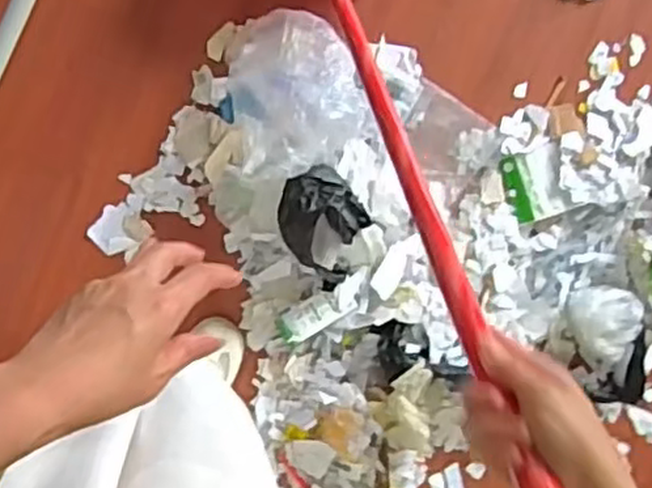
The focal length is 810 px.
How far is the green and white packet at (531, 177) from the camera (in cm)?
129.5
